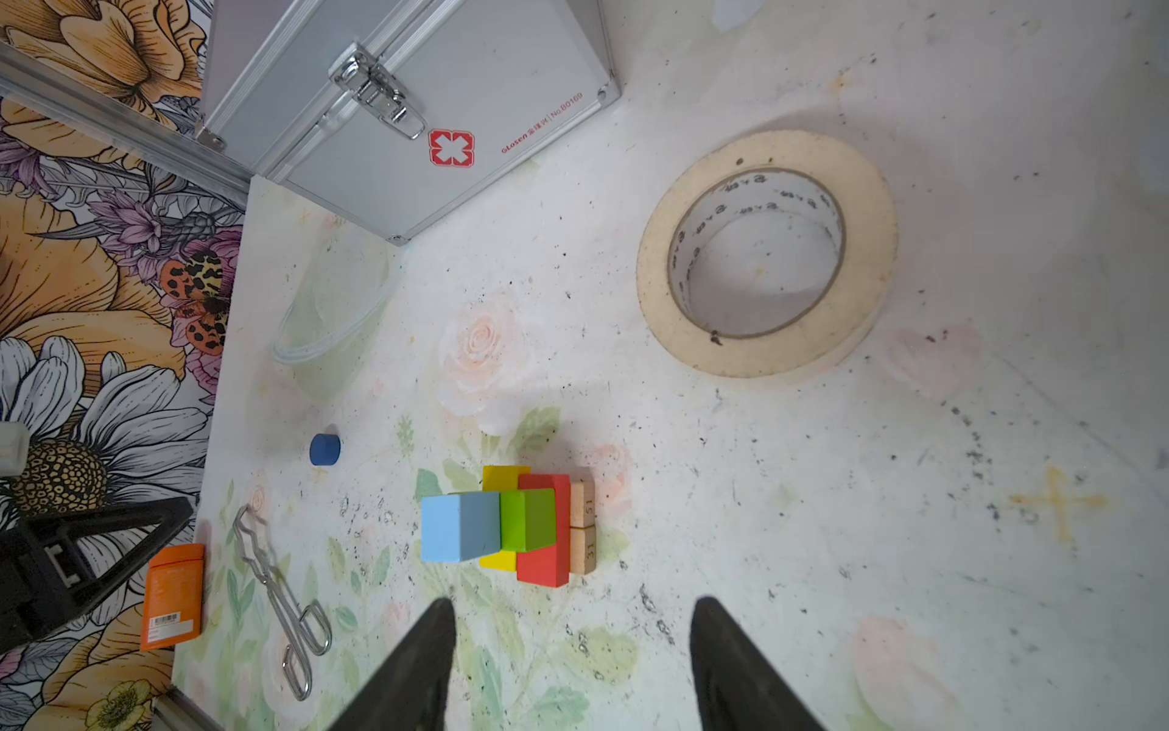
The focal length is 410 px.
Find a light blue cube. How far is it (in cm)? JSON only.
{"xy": [460, 519], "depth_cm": 20.0}
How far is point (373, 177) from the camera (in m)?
0.329
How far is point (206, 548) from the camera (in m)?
0.552
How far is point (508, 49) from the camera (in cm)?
25.3
